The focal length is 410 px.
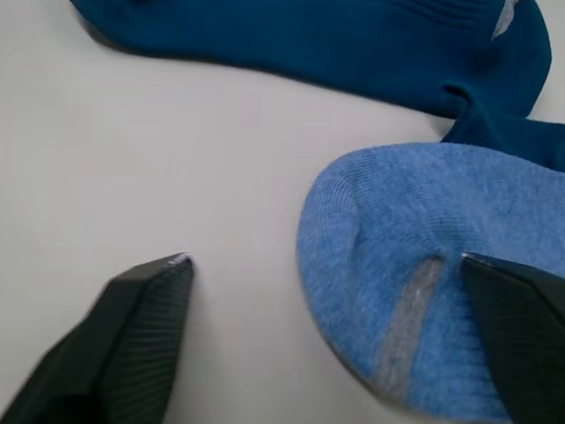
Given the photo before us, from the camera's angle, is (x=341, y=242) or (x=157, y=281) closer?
(x=157, y=281)

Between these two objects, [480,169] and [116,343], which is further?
[480,169]

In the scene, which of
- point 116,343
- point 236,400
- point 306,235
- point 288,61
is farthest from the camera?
point 288,61

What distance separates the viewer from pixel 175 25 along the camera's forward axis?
143mm

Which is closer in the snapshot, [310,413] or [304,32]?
[310,413]

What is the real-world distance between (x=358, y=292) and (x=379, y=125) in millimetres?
72

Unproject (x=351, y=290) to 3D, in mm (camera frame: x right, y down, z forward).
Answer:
(17, 19, 100)

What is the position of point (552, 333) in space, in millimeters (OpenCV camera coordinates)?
(44, 20, 65)

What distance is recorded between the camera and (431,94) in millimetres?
158

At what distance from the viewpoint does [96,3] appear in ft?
0.44

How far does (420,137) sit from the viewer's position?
15.0cm

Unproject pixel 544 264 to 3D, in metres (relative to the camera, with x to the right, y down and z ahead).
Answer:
(0.076, 0.015, 0.115)

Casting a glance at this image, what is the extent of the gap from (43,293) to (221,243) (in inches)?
1.62

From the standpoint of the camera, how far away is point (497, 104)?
0.16m

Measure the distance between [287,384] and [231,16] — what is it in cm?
12.8

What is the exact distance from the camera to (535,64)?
0.550ft

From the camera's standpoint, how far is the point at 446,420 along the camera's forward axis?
0.304 feet

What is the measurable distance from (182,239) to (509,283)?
0.246 ft

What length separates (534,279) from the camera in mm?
74

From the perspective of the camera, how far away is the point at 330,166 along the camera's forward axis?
11.7 cm

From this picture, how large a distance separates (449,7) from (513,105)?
4.7cm

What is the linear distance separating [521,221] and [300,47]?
0.10 meters

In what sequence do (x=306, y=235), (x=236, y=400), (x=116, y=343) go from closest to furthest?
(x=116, y=343) < (x=236, y=400) < (x=306, y=235)
